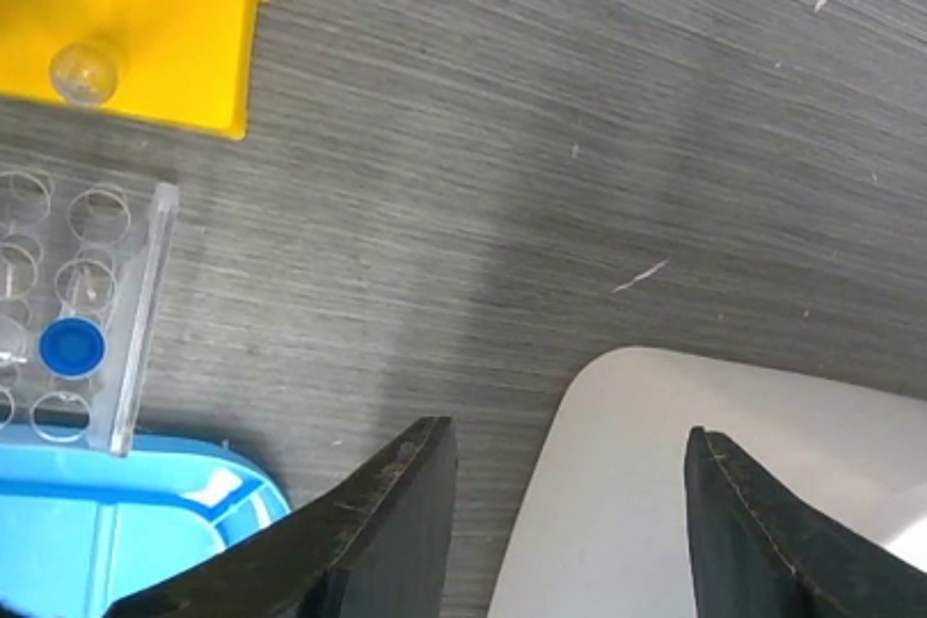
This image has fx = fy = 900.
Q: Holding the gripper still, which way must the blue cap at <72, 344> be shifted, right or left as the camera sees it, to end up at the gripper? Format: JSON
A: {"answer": "right"}
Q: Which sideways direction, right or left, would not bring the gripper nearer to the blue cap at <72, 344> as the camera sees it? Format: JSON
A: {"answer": "right"}
